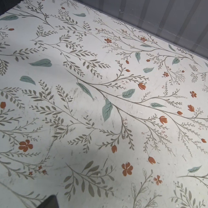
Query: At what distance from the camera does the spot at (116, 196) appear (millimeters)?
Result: ~179 mm
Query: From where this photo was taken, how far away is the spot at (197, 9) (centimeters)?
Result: ~35.5 cm
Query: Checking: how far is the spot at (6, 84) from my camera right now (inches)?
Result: ~9.8 in
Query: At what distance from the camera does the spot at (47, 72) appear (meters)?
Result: ~0.270 m
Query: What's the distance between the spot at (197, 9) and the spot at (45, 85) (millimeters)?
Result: ~383 mm
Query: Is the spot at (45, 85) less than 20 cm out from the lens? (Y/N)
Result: N
